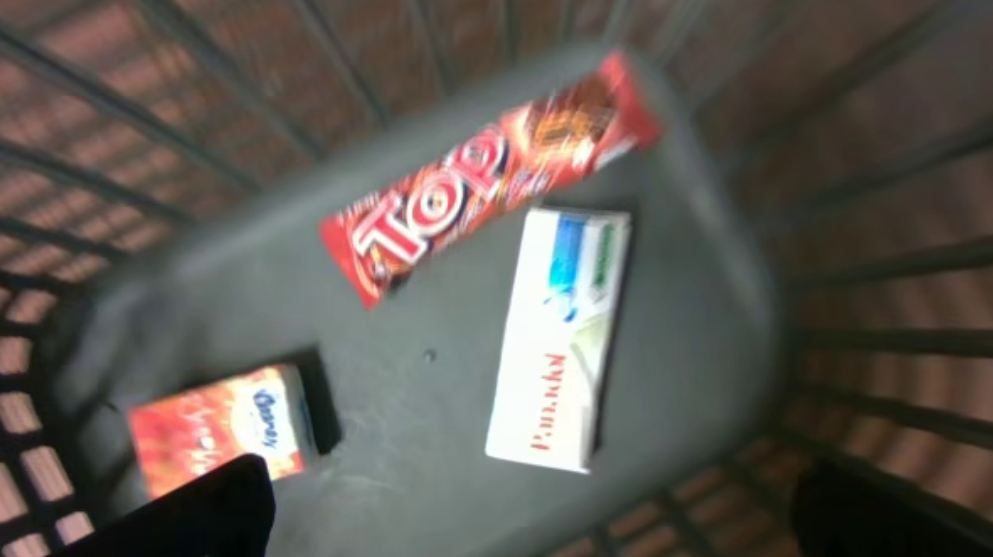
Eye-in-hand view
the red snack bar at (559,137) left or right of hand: right
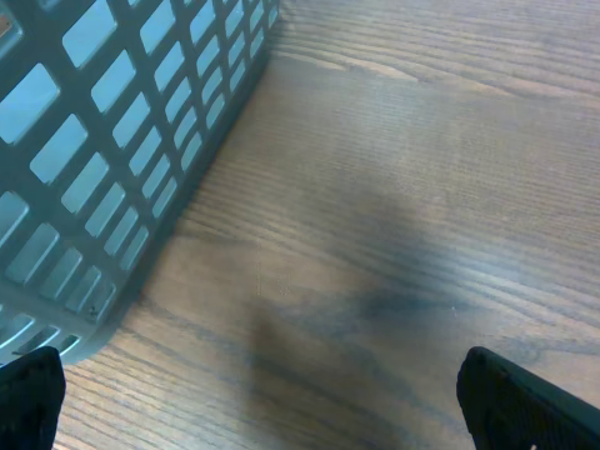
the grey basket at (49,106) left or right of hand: left
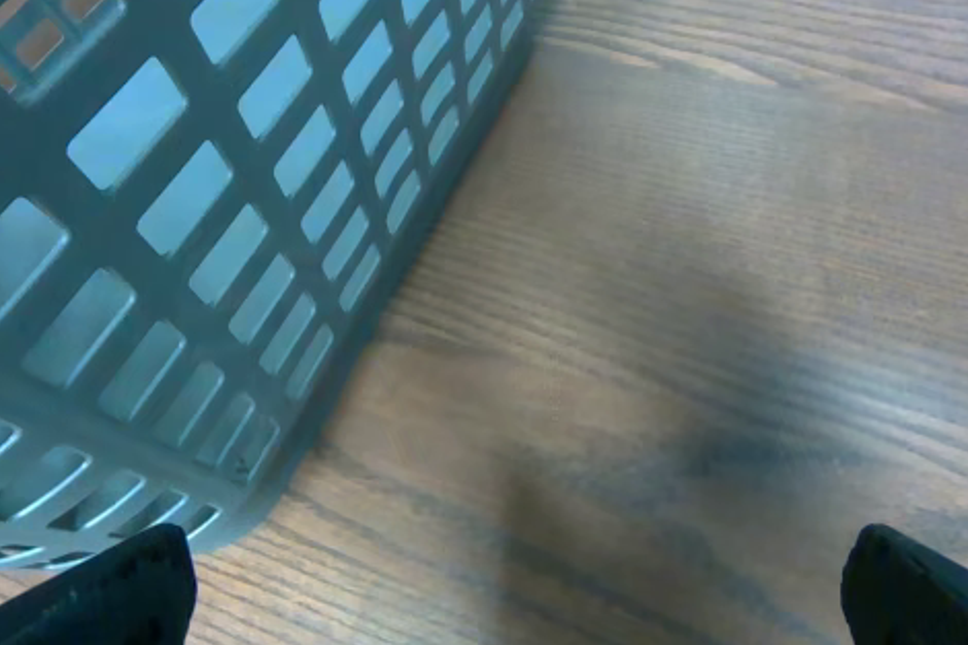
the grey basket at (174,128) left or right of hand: left
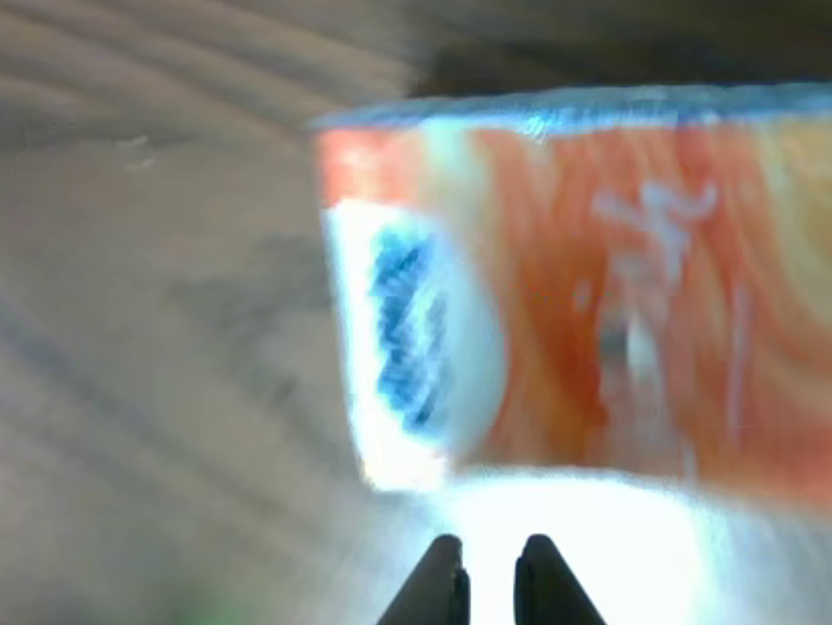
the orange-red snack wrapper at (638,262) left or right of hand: right
